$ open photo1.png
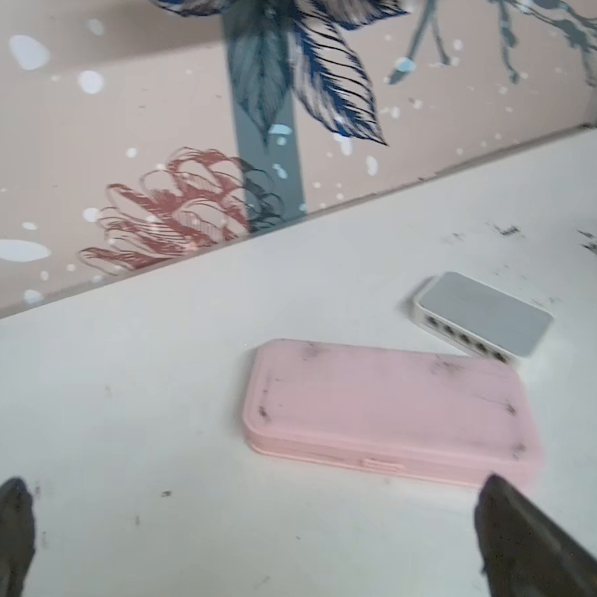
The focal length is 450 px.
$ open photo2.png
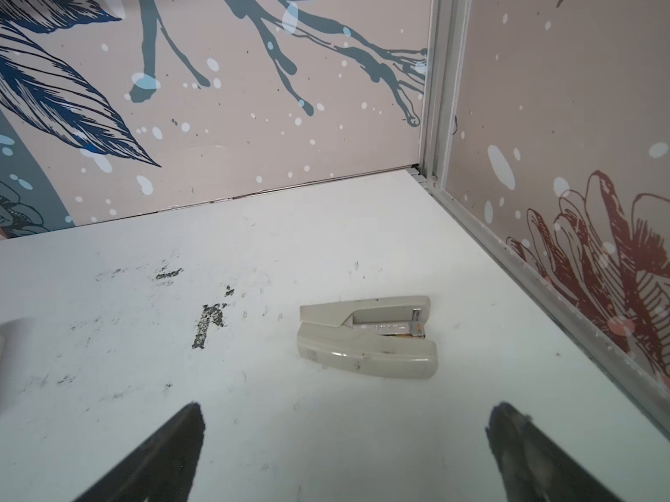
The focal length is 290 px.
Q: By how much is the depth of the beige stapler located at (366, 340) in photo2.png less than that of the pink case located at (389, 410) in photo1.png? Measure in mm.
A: 122
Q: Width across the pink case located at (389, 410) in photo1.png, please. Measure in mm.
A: 89
